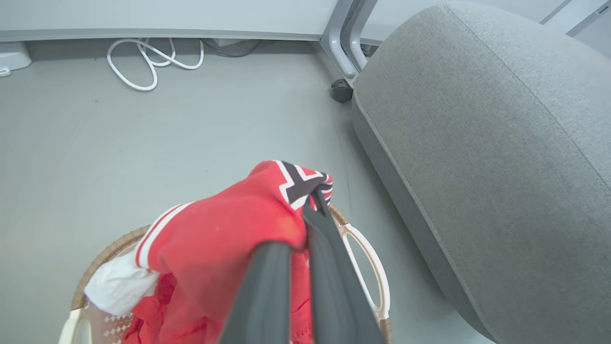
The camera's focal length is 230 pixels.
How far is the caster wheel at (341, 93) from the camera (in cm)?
63.0
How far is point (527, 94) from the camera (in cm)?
28.0
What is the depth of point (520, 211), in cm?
28.4
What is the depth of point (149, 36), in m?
0.464
